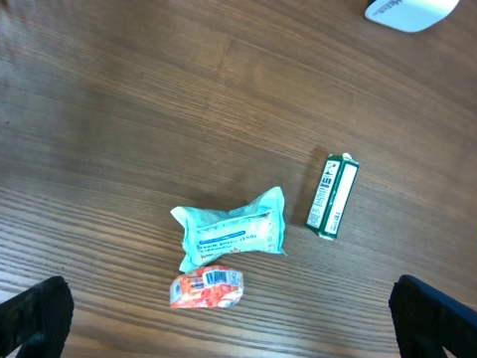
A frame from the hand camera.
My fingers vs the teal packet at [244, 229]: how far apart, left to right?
Probably 1.2 centimetres to the right.

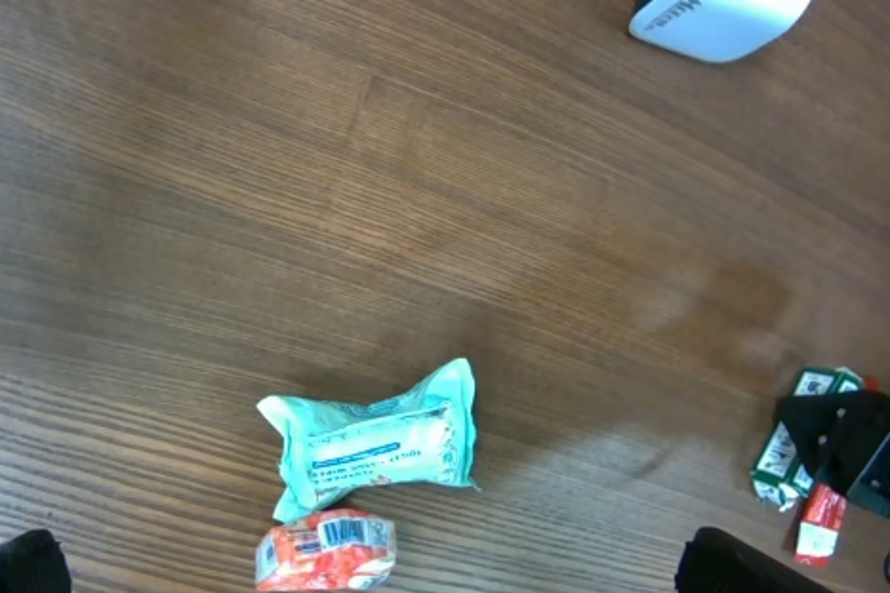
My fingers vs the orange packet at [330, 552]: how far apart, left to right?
Probably 2.5 centimetres to the left.

